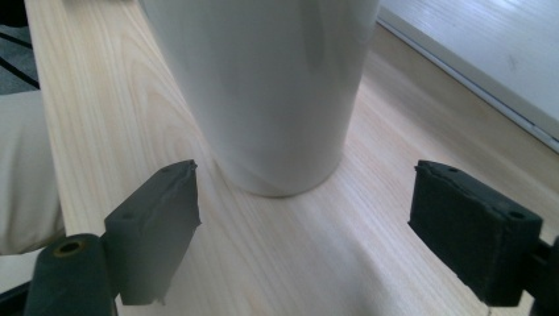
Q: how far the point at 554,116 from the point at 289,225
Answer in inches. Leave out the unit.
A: 6.2
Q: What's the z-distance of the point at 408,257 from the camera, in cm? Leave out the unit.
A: 13.8
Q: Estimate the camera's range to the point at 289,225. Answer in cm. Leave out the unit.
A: 15.0
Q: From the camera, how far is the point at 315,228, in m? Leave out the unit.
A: 0.148
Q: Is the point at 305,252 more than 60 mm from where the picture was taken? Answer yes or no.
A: yes
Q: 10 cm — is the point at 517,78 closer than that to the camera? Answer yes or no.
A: no
